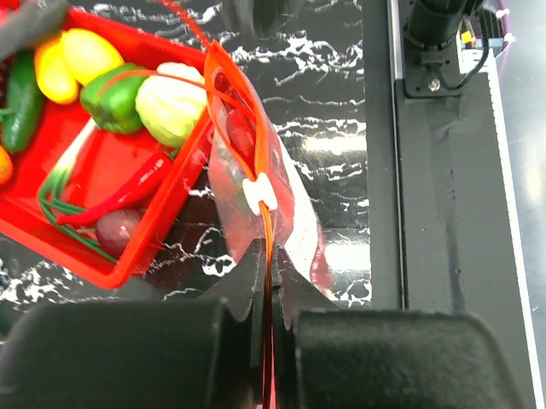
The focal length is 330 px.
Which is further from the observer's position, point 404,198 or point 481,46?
point 481,46

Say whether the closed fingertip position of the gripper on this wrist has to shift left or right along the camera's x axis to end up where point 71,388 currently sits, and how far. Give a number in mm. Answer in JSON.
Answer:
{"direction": "left", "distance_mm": 16}

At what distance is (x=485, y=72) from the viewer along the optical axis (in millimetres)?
434

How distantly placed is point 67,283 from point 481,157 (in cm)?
54.8

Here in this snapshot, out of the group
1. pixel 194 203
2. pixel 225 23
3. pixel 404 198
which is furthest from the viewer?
pixel 225 23

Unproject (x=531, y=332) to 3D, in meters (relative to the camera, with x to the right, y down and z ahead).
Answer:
(0.274, 0.134, 0.351)

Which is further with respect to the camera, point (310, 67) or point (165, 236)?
point (310, 67)

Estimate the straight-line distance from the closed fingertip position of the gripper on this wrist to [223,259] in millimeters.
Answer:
274

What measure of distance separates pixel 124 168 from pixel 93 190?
0.172ft

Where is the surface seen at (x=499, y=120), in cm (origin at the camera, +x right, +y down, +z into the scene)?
(28.5, -11.0, 41.7)

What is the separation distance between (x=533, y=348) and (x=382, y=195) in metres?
0.23

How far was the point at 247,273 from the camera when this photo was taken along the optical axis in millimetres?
106

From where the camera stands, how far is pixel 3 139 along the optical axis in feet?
1.48

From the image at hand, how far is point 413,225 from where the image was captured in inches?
15.63

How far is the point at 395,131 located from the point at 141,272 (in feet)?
1.20

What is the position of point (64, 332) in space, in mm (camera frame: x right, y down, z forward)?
(-21, 12, 33)

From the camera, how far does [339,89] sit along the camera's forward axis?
0.46 metres

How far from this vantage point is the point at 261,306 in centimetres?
8.5

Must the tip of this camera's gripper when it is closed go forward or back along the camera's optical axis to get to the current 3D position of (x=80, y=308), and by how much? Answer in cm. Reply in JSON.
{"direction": "back", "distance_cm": 11.5}

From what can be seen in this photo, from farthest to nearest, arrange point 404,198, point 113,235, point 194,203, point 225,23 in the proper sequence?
point 225,23 > point 194,203 > point 404,198 > point 113,235

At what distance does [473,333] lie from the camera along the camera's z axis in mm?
34

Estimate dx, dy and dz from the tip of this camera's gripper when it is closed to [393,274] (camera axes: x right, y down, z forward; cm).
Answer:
(14.2, 6.0, 24.0)

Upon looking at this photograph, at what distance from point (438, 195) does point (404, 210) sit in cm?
4.4

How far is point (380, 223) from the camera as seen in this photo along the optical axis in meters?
0.41

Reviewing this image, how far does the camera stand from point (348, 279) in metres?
0.39

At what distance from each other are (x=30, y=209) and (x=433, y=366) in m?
0.55
